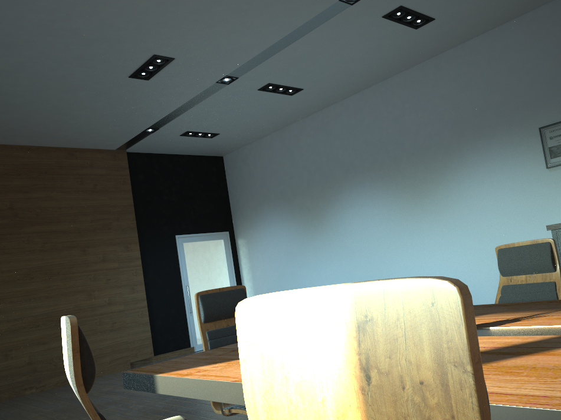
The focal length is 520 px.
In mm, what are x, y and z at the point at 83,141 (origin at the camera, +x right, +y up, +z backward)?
(-3112, 1086, -8375)

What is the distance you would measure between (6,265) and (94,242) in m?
1.36

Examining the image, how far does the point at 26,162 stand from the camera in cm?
812

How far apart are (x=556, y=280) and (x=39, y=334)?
7140 mm

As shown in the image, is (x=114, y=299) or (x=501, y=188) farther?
(x=114, y=299)

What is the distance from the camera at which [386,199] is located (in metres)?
7.72

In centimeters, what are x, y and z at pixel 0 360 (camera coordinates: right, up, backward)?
(-394, -212, -733)

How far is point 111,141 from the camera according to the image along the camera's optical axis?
8.60m

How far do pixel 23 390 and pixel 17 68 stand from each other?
4528 mm

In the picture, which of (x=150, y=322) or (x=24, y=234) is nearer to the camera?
(x=24, y=234)

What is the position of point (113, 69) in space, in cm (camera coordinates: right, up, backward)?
(-187, 158, -598)

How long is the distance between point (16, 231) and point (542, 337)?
7.74 metres

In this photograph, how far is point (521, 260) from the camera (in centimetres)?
322

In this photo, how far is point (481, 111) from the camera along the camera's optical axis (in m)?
6.59

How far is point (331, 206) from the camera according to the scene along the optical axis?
8537 mm

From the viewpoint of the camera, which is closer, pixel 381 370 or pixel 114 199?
pixel 381 370

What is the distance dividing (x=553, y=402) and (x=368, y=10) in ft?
16.8

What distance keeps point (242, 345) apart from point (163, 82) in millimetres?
6180

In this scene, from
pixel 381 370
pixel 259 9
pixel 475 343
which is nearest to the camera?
pixel 475 343

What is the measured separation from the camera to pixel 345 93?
8.03 m

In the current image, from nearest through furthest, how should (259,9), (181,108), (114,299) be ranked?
(259,9) → (181,108) → (114,299)

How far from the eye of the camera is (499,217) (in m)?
6.43

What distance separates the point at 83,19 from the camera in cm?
487
